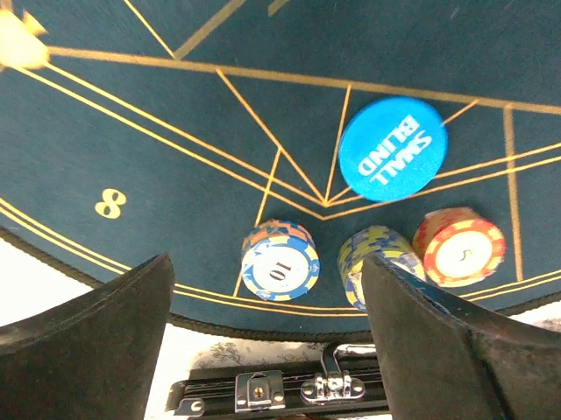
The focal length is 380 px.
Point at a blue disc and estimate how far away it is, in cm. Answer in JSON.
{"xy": [394, 137], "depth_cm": 17.5}
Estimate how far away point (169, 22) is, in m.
0.16
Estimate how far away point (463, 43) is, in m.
0.16
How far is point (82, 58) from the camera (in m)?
0.16
